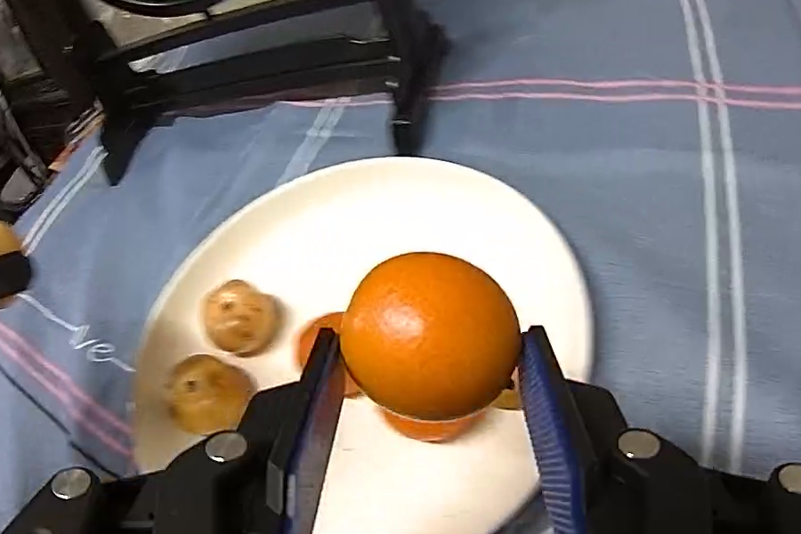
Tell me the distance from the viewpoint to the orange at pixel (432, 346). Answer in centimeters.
10.3
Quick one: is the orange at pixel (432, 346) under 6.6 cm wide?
Yes
